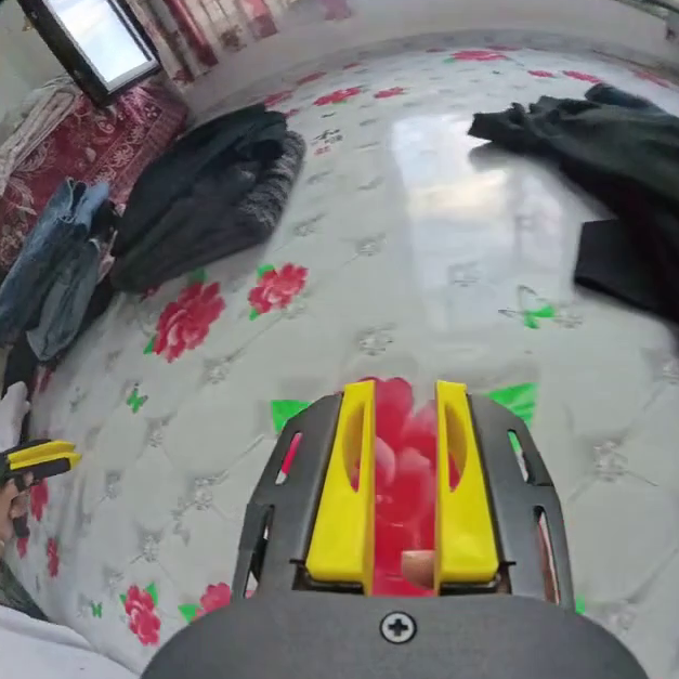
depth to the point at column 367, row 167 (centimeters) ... 54.8
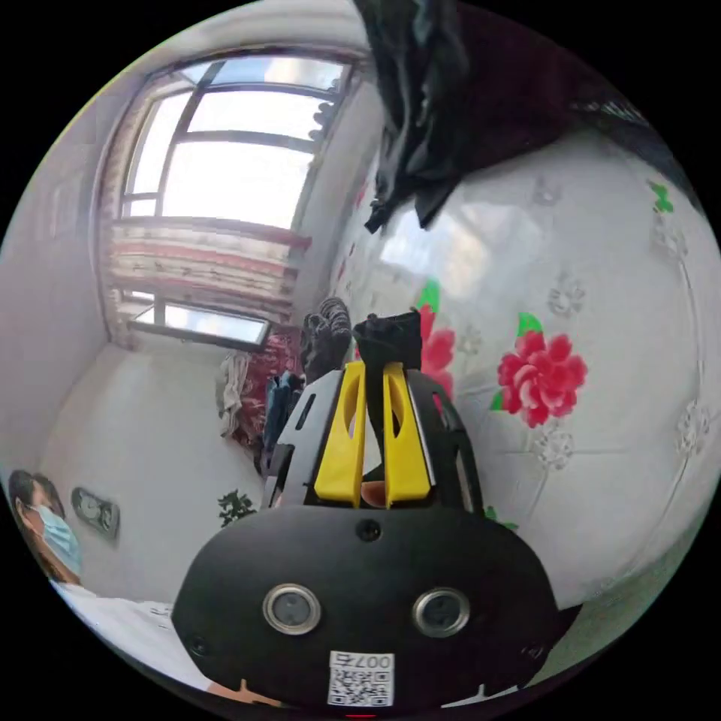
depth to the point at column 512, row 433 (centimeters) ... 17.8
